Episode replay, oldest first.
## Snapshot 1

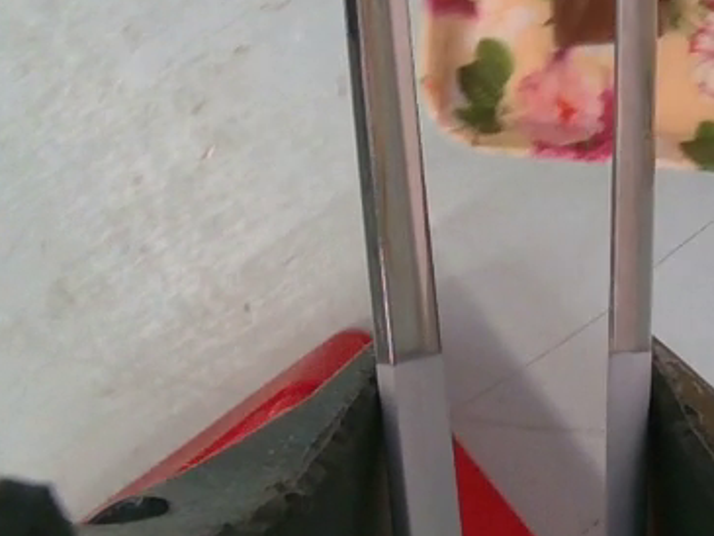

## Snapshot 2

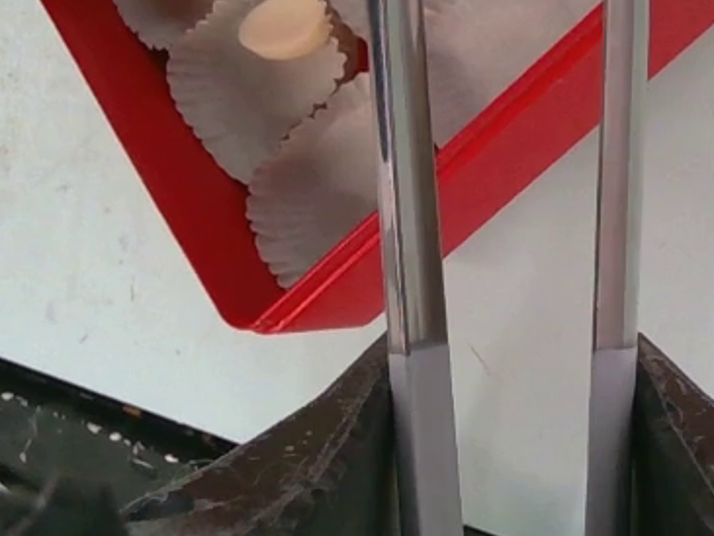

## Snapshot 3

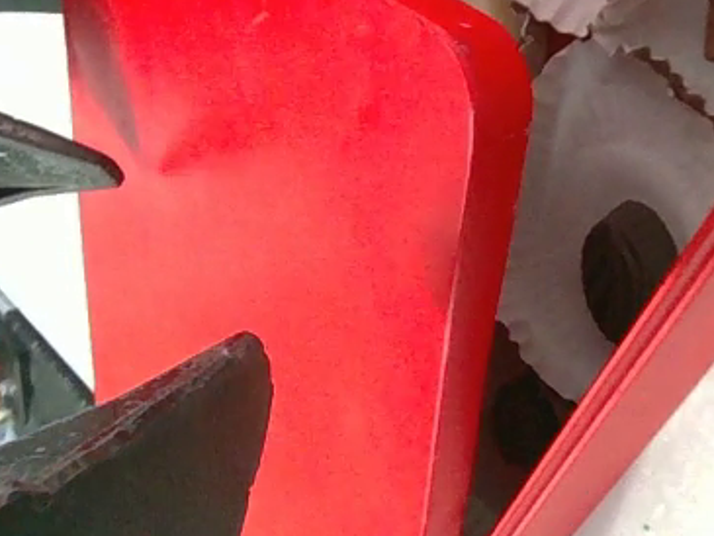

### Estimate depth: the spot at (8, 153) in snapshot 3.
around 10.2 inches

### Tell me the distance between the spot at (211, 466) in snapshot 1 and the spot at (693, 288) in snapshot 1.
around 9.1 inches

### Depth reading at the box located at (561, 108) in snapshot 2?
around 10.4 inches

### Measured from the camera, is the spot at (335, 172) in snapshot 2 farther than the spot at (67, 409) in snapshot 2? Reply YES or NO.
NO

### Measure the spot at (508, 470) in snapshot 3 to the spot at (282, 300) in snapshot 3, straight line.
around 3.4 inches

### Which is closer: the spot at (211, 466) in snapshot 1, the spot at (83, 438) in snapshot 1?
the spot at (211, 466) in snapshot 1

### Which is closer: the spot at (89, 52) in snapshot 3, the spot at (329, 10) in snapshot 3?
the spot at (329, 10) in snapshot 3

